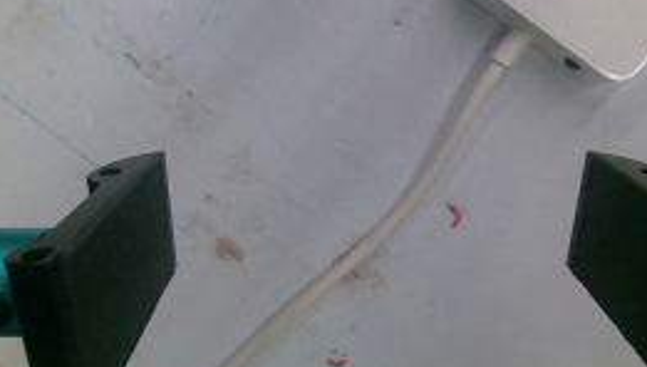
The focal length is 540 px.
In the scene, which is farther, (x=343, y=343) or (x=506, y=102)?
(x=343, y=343)

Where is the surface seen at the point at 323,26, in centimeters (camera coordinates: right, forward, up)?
(0.0, 25.0, 7.3)

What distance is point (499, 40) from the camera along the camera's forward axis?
24.0cm

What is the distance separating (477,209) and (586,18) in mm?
94

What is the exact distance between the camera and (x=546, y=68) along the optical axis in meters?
0.240

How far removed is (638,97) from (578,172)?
0.041 metres

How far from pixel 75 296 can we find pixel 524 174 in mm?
218

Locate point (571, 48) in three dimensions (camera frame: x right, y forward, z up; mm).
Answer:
(97, 210, 53)

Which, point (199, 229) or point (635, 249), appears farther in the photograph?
point (199, 229)

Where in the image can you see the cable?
(375, 239)

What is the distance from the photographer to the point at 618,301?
0.309 feet

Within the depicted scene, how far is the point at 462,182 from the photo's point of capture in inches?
9.96

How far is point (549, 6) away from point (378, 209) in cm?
11.5

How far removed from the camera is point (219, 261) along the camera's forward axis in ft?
0.903

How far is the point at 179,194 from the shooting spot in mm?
273

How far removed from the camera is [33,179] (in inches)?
11.10

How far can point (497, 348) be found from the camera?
264 mm

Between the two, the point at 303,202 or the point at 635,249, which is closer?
the point at 635,249
